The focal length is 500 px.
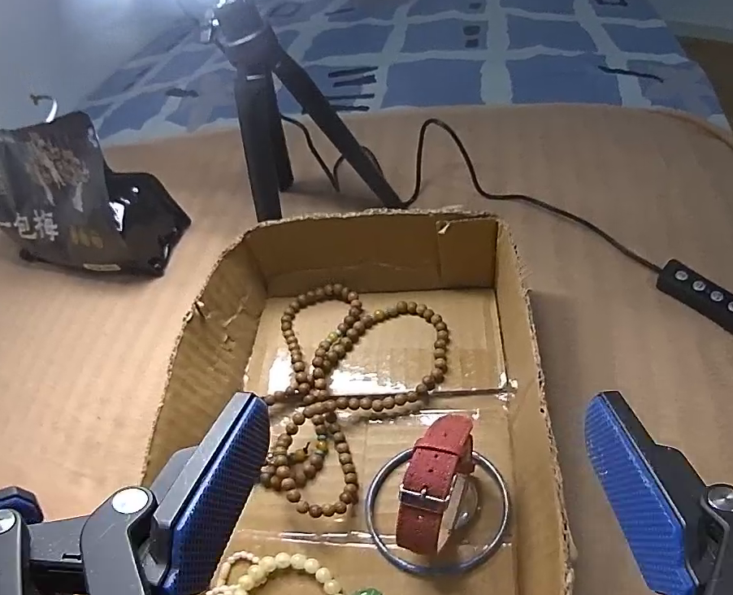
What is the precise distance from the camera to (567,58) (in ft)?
1.725

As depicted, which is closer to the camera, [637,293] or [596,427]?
[596,427]

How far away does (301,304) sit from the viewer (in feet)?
1.070

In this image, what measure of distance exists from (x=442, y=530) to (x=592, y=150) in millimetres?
338

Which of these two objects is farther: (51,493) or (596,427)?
(51,493)

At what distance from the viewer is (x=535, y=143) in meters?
0.402

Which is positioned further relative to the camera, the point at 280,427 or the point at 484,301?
the point at 484,301

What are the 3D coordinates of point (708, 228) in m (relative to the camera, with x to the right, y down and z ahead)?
(0.254, -0.049, 0.308)

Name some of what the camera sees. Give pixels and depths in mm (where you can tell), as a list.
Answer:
- long brown wooden bead strand [349,375]
- thin dark metal bangle ring [494,524]
- shallow brown cardboard box tray [522,341]: 232 mm
- red leather-strap watch [437,475]: 186 mm

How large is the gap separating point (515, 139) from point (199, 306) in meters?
0.301

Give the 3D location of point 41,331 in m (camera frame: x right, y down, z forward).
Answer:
(-0.290, 0.034, 0.377)

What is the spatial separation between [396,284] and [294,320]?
0.070 m

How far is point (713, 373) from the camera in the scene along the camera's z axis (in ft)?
0.785

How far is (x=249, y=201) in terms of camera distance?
427 millimetres

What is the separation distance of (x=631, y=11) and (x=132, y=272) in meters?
0.784

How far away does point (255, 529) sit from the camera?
24.0 centimetres

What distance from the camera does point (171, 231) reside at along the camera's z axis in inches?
15.79

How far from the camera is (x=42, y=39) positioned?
2.156 ft
